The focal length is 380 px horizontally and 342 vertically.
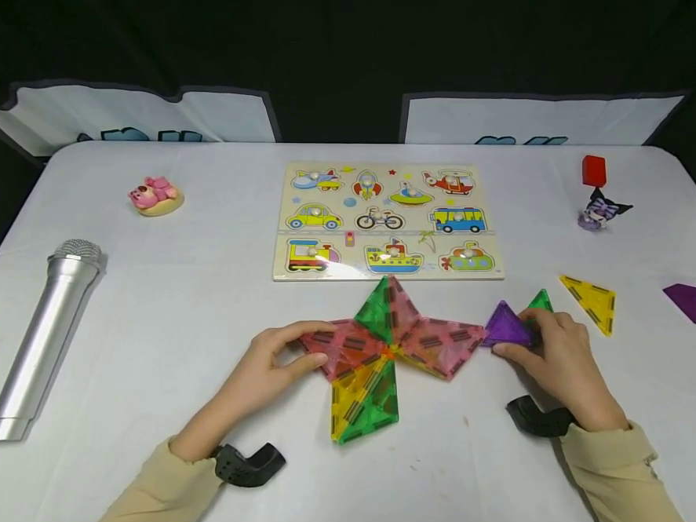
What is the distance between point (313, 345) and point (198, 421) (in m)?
0.128

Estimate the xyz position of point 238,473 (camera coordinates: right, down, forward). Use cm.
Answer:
(-9.3, 20.3, 33.8)

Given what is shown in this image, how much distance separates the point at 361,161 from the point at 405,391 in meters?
0.382

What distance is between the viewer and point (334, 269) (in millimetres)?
484

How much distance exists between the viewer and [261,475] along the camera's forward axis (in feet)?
1.135

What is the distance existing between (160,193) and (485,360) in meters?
0.471

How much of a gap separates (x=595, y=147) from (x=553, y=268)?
30.1 centimetres

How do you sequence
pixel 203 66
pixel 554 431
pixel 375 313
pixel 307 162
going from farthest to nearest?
pixel 307 162 → pixel 203 66 → pixel 375 313 → pixel 554 431

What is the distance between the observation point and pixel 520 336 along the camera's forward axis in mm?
420

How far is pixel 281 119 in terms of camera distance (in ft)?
1.905

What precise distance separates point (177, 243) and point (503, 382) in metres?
0.442

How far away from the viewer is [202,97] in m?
0.543

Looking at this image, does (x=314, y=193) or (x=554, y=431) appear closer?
(x=554, y=431)

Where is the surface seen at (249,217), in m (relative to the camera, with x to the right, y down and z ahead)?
(-0.133, -0.066, 0.532)

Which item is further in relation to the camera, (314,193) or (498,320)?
(314,193)

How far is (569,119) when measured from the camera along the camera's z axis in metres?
0.571

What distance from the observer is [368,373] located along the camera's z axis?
381mm

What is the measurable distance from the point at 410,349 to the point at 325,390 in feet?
0.338

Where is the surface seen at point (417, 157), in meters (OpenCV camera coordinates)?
(0.112, -0.184, 0.601)

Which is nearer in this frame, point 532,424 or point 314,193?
point 532,424

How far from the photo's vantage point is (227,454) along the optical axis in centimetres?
34.3

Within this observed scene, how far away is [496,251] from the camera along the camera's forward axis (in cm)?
49.9

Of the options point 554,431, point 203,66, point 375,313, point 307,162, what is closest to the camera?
point 554,431
